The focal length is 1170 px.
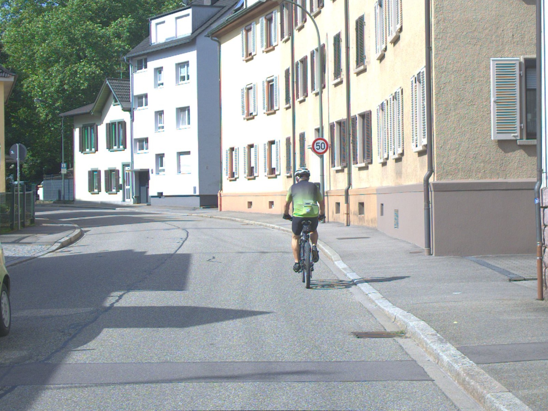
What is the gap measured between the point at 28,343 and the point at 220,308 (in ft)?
11.1

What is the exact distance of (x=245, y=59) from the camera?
59.0m

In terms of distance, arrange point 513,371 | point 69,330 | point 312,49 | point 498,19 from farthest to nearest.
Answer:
1. point 312,49
2. point 498,19
3. point 69,330
4. point 513,371

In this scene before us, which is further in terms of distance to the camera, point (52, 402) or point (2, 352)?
point (2, 352)

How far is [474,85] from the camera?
22.1 metres

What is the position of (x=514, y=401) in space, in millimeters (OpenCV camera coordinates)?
(1576, 1275, 7719)

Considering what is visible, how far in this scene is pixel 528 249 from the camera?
2207cm

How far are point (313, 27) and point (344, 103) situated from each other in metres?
6.86

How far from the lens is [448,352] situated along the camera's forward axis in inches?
392

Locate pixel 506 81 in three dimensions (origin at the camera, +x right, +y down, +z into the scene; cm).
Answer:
(435, -231, 2203)

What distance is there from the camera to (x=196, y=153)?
7425 cm

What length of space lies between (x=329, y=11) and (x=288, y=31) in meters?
10.1

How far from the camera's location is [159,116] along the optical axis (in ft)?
256

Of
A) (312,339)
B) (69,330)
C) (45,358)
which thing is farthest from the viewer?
(69,330)

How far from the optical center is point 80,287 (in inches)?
714

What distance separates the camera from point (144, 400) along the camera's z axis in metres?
8.25

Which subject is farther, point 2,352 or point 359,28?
point 359,28

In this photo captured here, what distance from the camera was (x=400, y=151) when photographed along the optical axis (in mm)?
30665

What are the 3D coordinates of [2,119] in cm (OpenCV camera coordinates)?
(-1092, -344, 4712)

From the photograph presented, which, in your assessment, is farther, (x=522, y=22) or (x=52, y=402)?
(x=522, y=22)

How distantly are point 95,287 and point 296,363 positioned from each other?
8.53m

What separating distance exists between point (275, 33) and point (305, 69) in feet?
21.0

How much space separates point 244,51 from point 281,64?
6.86m
